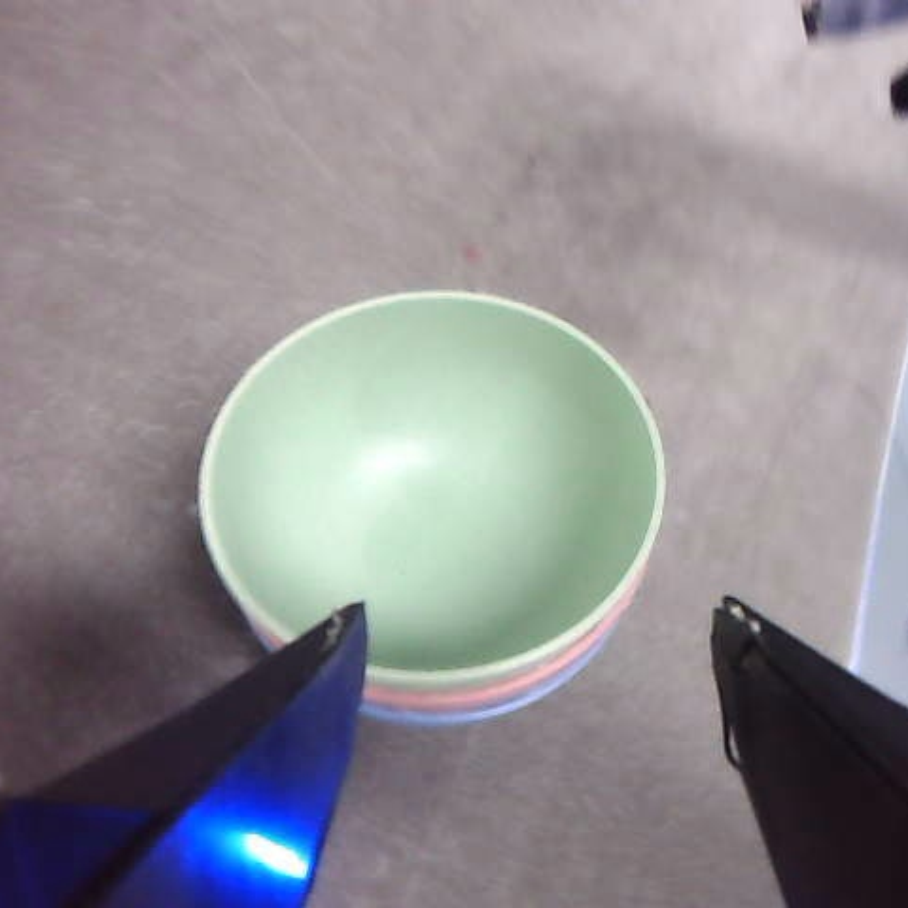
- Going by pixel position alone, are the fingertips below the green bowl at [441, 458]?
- yes
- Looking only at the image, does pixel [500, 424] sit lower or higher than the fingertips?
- higher
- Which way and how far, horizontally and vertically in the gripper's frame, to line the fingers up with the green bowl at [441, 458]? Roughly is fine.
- left 4cm, down 6cm
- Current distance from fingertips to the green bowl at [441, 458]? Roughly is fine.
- 23cm
